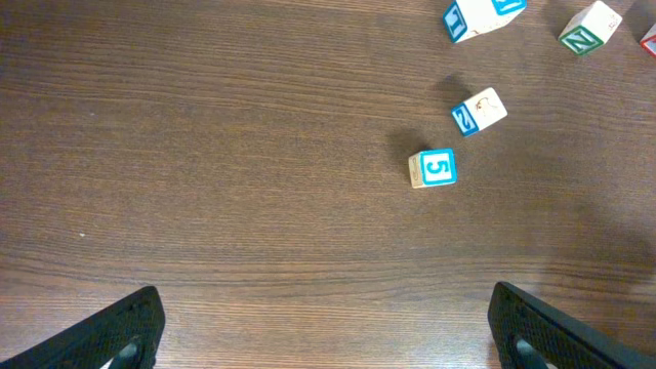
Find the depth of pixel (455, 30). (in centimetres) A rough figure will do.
32 cm
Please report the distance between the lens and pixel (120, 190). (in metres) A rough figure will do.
0.30 m
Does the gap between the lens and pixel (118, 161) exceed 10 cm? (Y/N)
Y
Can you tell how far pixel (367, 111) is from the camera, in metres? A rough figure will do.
0.32 m
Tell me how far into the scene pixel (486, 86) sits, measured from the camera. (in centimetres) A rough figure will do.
33 cm
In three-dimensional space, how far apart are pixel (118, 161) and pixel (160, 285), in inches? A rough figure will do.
5 in
